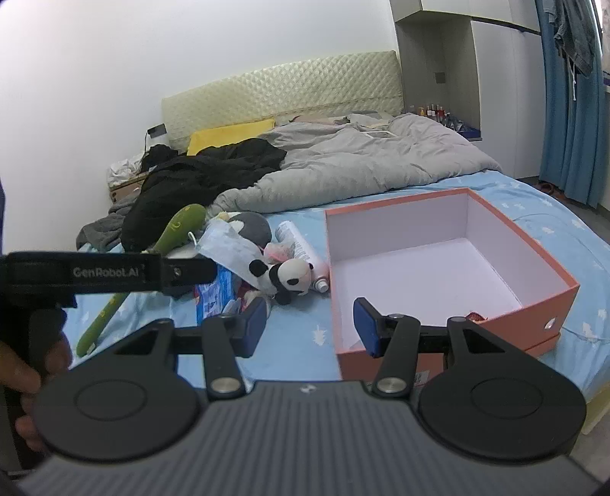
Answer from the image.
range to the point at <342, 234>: 0.546 m
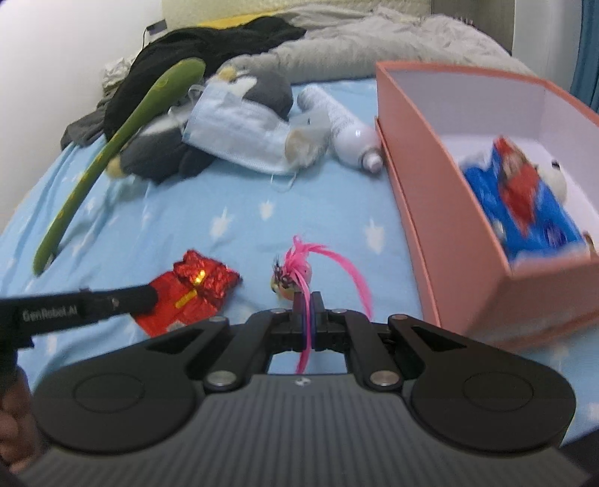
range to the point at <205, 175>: 0.376 m
